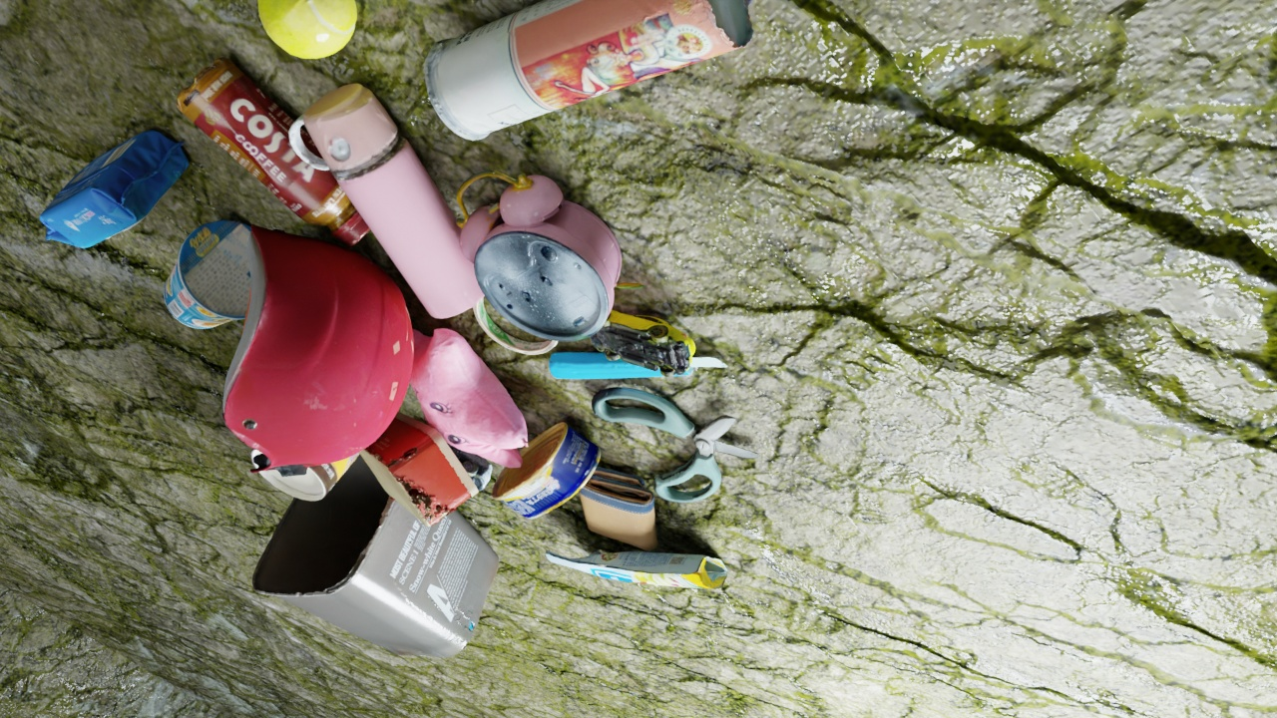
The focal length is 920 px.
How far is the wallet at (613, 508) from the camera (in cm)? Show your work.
Edges: (598, 468), (653, 549)
Physical size parallel to the image plane ≈ 10.7 cm
Apparent size = √((653 - 598)² + (549 - 468)²) = 98 px
Distance = focal length × physical size / apparent size = 920 × 10.7 / 98 = 100.4 cm
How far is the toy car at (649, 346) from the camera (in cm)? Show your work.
Edges: (591, 337), (690, 366)
Physical size parallel to the image plane ≈ 9.0 cm
Apparent size = √((690 - 591)² + (366 - 337)²) = 103 px
Distance = focal length × physical size / apparent size = 920 × 9.0 / 103 = 80.4 cm
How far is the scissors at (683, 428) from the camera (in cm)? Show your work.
Edges: (613, 386), (701, 500)
Physical size parallel to the image plane ≈ 14.2 cm
Apparent size = √((701 - 613)² + (500 - 386)²) = 144 px
Distance = focal length × physical size / apparent size = 920 × 14.2 / 144 = 90.7 cm
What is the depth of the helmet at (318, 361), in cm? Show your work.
Edges: (318, 239), (318, 465)
Physical size parallel to the image plane ≈ 20.6 cm
Apparent size = 465 - 239 = 226 px
Distance = focal length × physical size / apparent size = 920 × 20.6 / 226 = 83.9 cm
